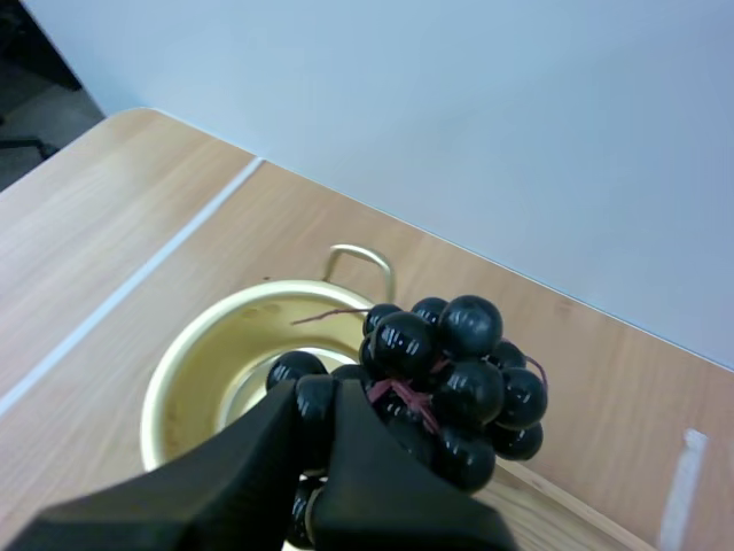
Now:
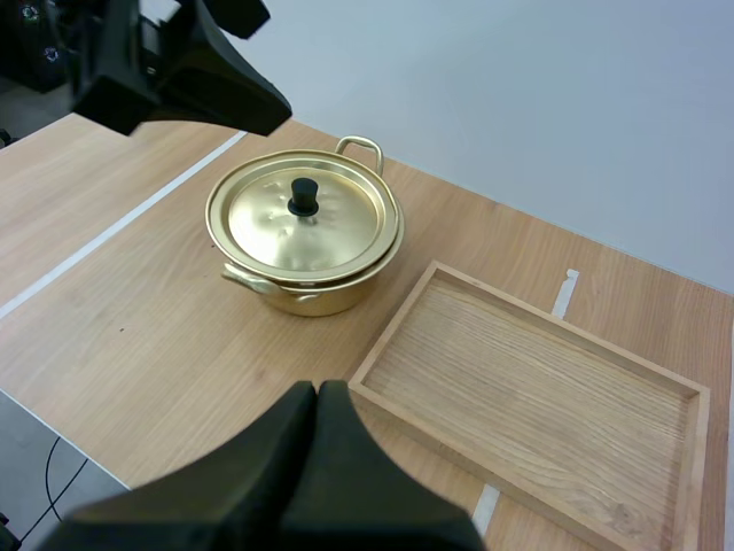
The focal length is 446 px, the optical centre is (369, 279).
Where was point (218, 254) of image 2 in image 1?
hidden
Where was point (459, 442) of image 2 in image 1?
out of view
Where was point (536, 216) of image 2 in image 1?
[632, 324]
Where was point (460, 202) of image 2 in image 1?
[516, 302]
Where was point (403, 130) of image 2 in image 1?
[430, 197]
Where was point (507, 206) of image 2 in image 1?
[587, 306]
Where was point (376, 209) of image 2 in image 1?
hidden
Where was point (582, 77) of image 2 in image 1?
out of view
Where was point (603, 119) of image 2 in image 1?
out of view
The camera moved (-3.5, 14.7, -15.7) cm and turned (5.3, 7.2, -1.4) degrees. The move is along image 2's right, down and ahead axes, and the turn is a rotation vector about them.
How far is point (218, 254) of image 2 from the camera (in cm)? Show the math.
Match in image 1: hidden, so can't triangulate
Depth ≈ 45.9 cm
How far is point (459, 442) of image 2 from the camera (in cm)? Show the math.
Match in image 1: out of view, so can't triangulate
Depth ≈ 34.4 cm
